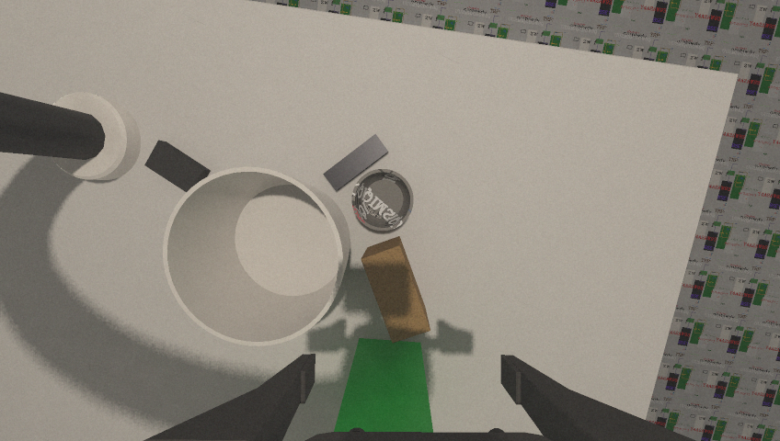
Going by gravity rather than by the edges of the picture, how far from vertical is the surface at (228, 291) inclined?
6°
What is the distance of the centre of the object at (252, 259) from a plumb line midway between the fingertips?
127 mm
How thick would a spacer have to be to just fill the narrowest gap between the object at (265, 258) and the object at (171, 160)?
48 mm
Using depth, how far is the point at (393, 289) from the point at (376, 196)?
103 mm
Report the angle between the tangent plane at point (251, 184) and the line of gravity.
6°
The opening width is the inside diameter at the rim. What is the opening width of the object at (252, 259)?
142 mm
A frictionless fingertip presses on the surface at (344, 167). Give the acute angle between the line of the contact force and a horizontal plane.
90°
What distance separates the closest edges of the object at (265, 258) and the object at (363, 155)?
9 mm
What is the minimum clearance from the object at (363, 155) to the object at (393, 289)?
70 mm
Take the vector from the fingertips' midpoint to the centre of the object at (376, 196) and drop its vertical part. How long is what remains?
75 mm
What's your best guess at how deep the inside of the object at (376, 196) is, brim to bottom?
23 mm
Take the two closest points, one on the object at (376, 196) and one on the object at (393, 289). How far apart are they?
13 mm
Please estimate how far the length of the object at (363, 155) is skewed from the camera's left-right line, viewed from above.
36°
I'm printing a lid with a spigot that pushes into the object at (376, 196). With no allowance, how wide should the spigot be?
56 mm
